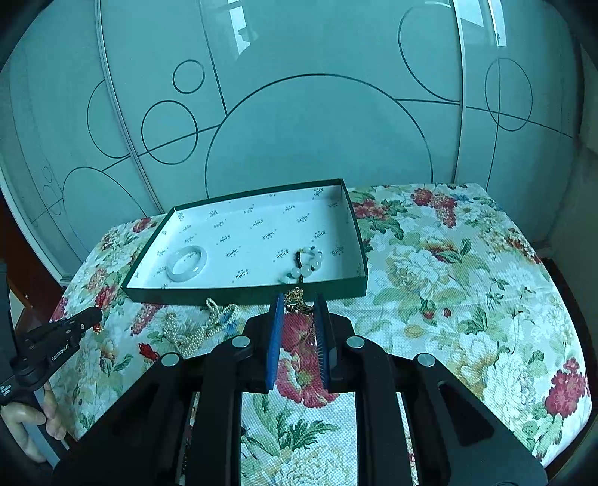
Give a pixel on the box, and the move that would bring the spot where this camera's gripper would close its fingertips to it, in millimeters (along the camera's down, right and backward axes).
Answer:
[246,294], offset (19, -57, -104)

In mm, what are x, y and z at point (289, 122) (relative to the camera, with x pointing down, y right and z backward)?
(-215, -18, -379)

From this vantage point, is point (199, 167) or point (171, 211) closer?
point (171, 211)

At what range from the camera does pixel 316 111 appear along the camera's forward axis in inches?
14.25

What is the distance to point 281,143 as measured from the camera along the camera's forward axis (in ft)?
1.331

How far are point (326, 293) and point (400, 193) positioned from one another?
9.80 inches

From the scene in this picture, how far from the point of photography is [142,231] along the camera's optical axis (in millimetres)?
437

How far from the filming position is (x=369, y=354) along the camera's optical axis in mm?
70

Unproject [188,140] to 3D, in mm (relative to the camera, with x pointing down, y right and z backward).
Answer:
(-207, -228, -403)

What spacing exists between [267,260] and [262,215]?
4.27 inches

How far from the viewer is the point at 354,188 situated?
40.9 cm

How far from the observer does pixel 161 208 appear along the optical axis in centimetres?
51.5

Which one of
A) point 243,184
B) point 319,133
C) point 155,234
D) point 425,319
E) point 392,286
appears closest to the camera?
point 425,319

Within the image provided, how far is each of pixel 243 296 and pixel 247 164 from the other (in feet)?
0.971

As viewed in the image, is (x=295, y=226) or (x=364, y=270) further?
(x=295, y=226)

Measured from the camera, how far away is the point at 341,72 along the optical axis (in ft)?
1.020

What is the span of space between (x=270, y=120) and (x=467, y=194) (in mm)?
395

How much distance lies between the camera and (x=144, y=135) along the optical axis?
0.385 metres
